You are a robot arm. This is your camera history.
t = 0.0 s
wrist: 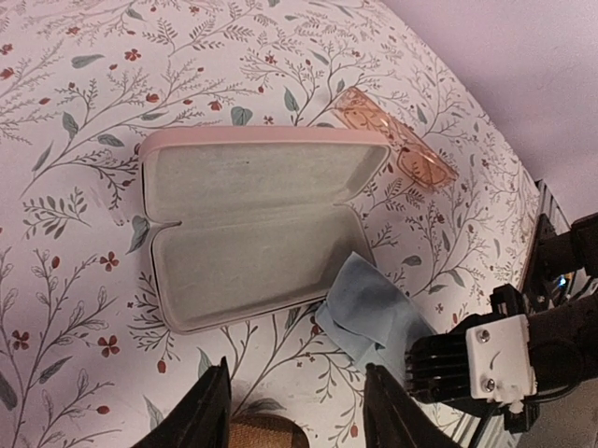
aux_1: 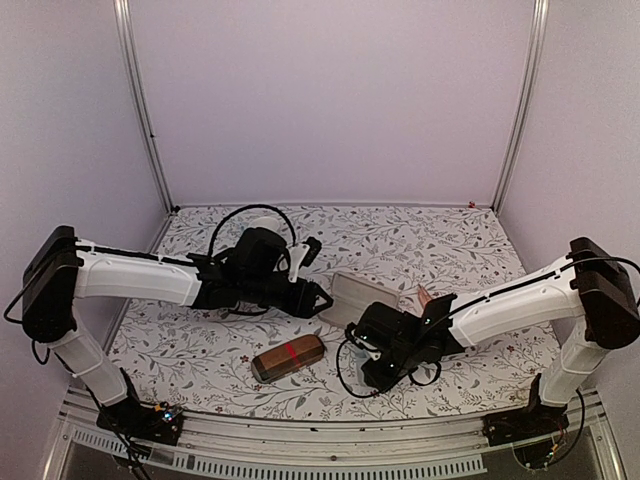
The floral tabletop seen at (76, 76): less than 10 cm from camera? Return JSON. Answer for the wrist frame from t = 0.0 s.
{"value": false}
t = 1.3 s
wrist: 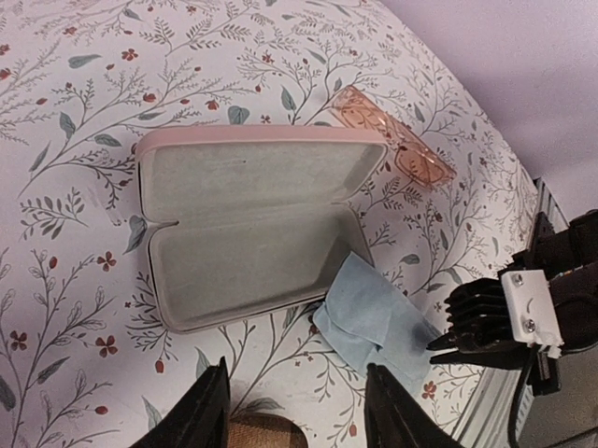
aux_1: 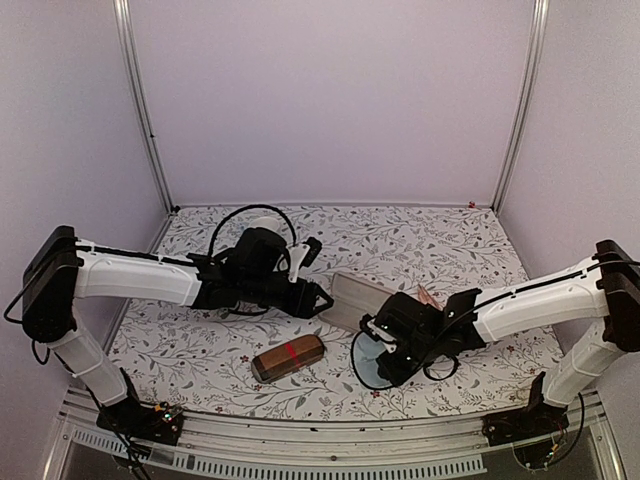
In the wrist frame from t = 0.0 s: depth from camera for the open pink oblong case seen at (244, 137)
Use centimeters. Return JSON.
{"value_cm": 15.9}
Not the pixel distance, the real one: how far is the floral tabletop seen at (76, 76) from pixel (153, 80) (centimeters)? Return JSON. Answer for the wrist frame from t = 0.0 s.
{"value_cm": 7.4}
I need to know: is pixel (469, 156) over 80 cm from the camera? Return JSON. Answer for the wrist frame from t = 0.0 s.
{"value": false}
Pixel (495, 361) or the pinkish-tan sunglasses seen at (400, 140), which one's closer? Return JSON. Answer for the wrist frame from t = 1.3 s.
{"value": "pixel (495, 361)"}
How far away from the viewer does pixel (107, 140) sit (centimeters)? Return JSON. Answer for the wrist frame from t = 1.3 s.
{"value_cm": 20.9}
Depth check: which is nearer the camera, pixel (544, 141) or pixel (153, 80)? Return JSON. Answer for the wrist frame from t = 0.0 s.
{"value": "pixel (153, 80)"}
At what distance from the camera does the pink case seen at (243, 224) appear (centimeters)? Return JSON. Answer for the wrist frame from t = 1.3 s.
{"value_cm": 22.6}
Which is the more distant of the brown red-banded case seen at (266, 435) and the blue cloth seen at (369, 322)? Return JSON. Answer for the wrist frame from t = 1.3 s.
{"value": "blue cloth"}
